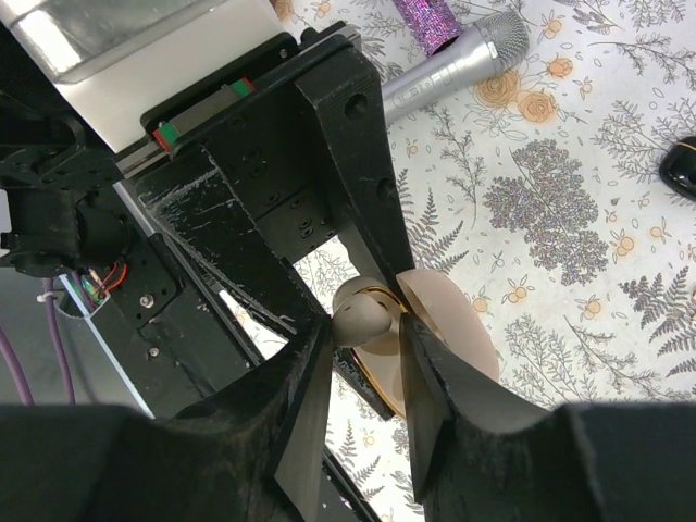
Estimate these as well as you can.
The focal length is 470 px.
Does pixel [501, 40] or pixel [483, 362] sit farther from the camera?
pixel [501, 40]
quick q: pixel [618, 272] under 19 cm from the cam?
Nope.
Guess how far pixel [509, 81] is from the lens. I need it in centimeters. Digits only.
41.8
